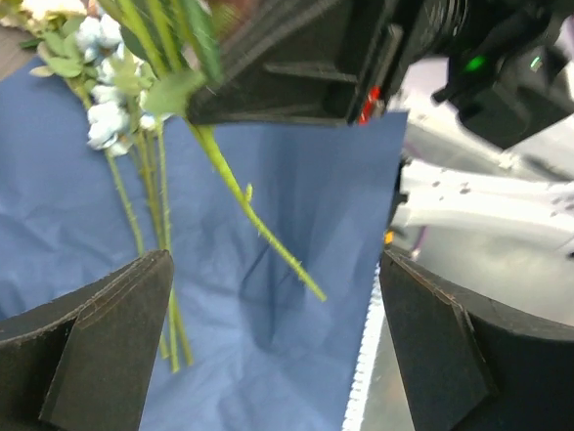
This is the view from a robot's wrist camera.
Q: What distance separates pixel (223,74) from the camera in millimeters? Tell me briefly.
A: Approximately 150 mm.
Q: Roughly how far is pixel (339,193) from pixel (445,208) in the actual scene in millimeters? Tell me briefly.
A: approx 111 mm
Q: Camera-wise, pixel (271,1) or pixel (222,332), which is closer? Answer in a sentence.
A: It's pixel (271,1).
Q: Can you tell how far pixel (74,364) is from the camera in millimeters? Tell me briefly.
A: 79 mm.
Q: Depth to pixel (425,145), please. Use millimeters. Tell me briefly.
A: Approximately 656 mm.
